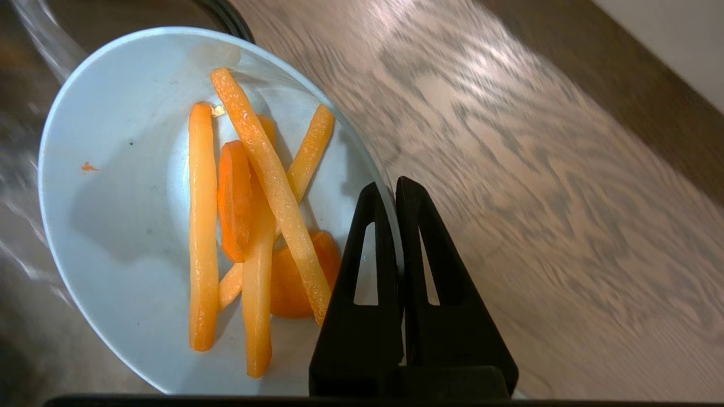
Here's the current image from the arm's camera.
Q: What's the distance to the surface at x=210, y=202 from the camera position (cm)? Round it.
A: 13 centimetres.
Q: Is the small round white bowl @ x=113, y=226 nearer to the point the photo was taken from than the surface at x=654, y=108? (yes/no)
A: Yes.
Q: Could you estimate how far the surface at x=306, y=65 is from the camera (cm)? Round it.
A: 52 centimetres.
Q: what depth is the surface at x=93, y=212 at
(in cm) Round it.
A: 13 centimetres.
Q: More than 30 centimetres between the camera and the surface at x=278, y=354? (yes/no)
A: No.
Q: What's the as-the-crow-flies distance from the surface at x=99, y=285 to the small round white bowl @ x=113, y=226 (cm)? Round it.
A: 2 centimetres.
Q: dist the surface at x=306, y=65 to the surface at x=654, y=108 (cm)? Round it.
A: 47 centimetres.
